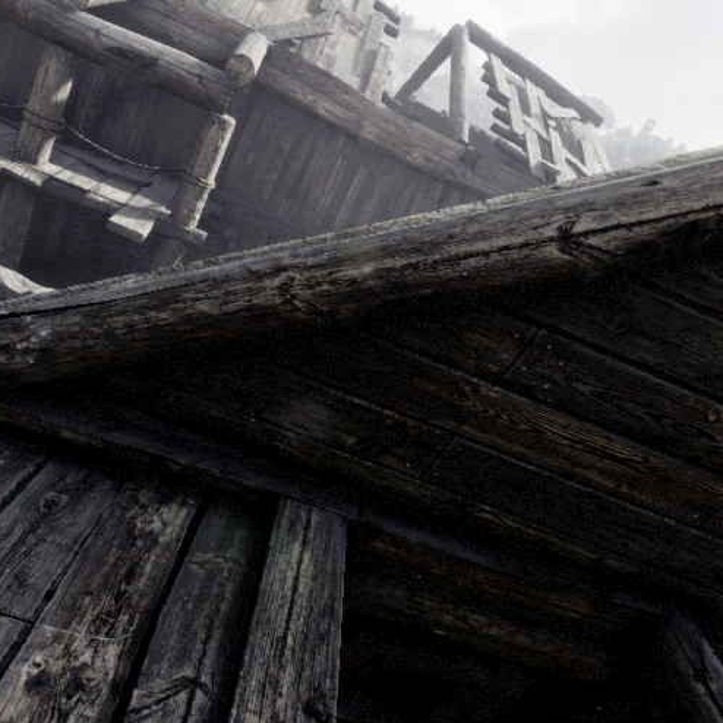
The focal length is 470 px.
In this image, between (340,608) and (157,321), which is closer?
(157,321)

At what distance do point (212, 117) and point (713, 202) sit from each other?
6.73 m

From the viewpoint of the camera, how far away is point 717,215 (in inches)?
69.2

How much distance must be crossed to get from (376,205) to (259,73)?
3.40 m

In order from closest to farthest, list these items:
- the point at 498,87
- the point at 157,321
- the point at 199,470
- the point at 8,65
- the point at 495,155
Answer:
the point at 157,321
the point at 199,470
the point at 8,65
the point at 498,87
the point at 495,155

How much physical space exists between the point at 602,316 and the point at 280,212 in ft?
27.6

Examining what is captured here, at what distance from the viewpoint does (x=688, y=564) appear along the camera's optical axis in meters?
2.92

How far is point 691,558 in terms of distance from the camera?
2.90m

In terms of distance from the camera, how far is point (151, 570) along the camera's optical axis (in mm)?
2080

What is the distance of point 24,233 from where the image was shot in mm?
6977

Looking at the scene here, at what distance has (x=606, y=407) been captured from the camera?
8.01ft

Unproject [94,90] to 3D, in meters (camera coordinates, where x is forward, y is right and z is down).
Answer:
(7.80, -4.79, -4.86)

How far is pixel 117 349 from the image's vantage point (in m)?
2.04

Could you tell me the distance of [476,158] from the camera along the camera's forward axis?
9.95 m

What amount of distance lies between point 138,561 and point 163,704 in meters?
0.60

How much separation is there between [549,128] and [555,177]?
6.51 feet

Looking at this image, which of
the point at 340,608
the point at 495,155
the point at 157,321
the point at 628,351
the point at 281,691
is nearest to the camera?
the point at 281,691

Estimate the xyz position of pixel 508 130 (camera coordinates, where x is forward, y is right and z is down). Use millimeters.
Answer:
(10686, 3390, -5363)

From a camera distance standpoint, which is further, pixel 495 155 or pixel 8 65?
pixel 495 155

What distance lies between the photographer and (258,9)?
30.0ft

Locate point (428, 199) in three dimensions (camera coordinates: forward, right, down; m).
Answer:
(10.07, 1.43, -3.55)

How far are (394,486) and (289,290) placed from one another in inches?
53.6
